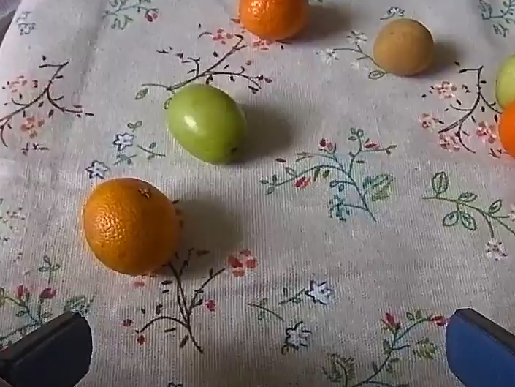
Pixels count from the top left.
What is the distance between the orange at [128, 222] and the green fruit at [205, 119], measured point to point, in centimetres? Reply in plain English.
Straight line: 5.4 cm.

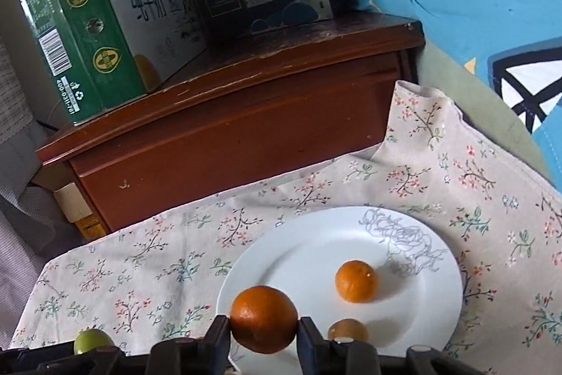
What is the distance between the orange fruit at [262, 315] and the white plate at [415, 306], measured point to point, in centimetres? Reply in plain English.
Straight line: 17.0 cm.

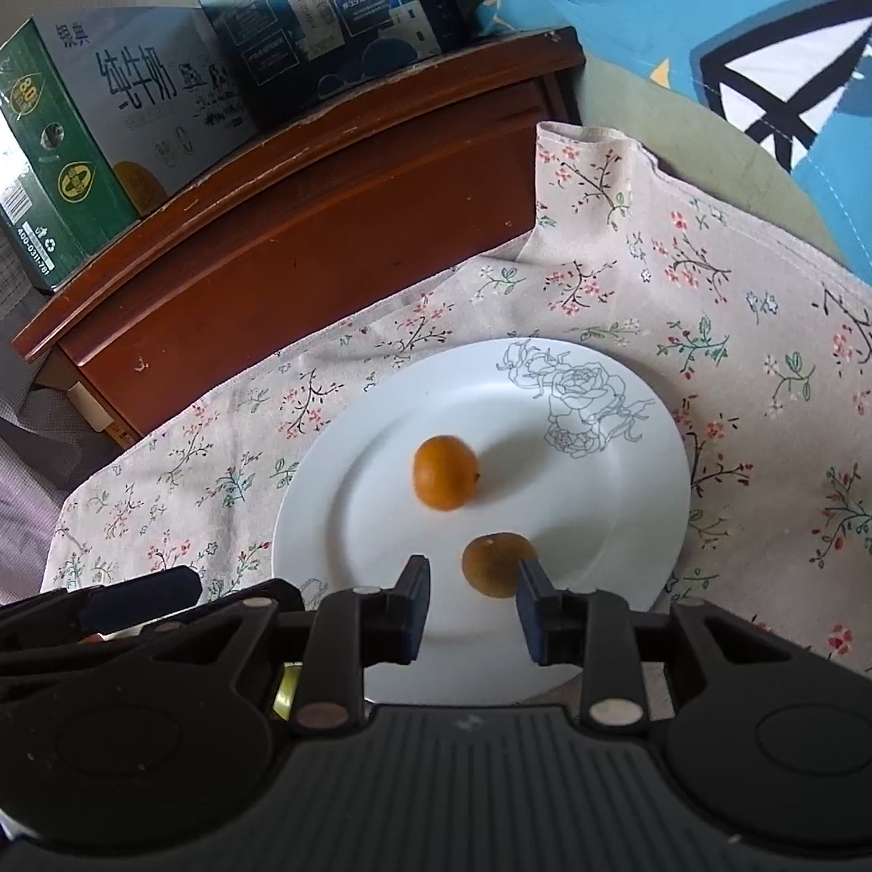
What is the distance between the orange fruit at [447, 467] and the white plate at [584, 470], measured point to point, in centimetres? Reply in plain English.
Straight line: 6.3 cm.

